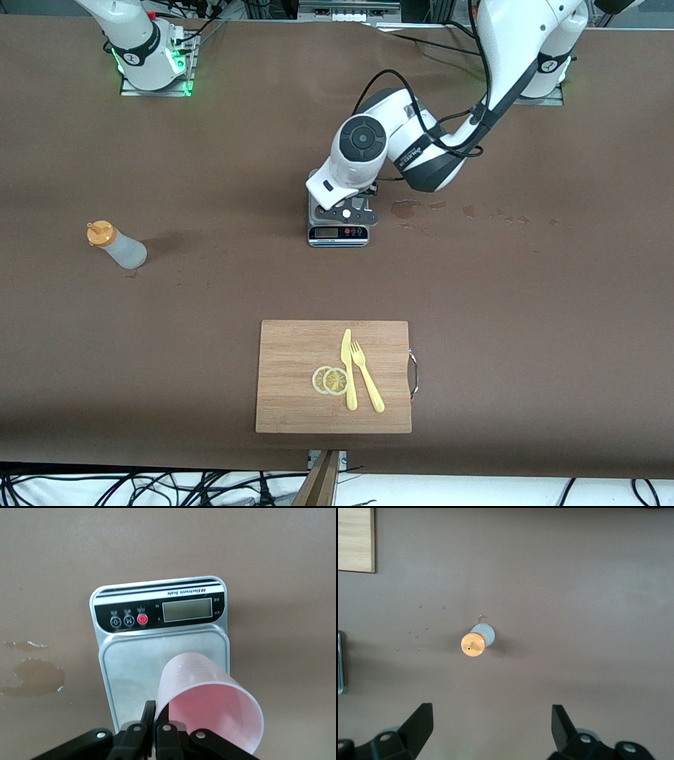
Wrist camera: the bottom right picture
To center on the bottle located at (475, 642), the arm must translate left.
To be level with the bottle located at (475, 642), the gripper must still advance 28.7 cm.
